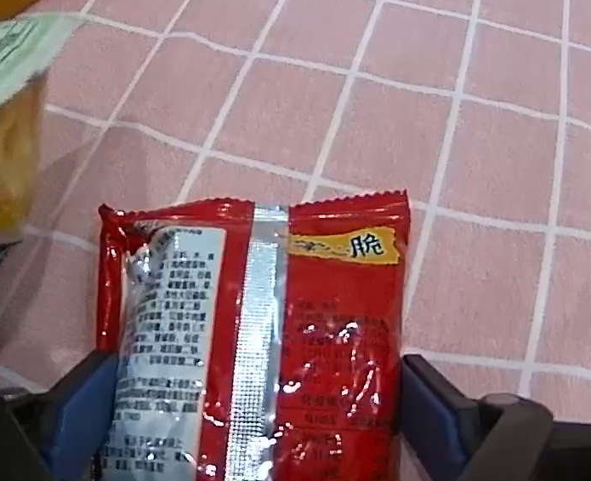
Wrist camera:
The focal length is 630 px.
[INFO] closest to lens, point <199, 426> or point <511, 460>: point <511, 460>
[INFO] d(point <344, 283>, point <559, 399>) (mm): 73
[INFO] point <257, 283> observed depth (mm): 140
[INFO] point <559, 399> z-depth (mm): 161
